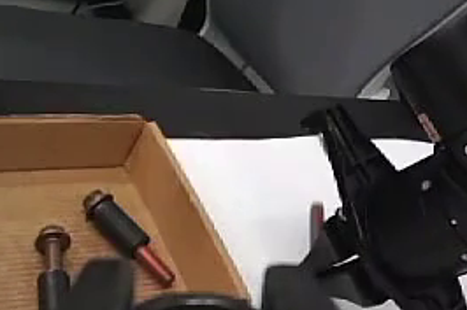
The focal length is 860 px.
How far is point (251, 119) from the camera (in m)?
0.689
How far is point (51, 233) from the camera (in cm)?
48.9
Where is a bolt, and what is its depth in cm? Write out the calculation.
Pixel: (51, 244)
Edge pixels: (53, 225), (53, 268)
Apparent size = 268 − 225 = 43 px
Physical size ≈ 2.5 cm
Depth = focal length × physical size ÷ apparent size = 860 × 2.5 ÷ 43 = 50.0 cm
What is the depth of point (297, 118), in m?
0.714
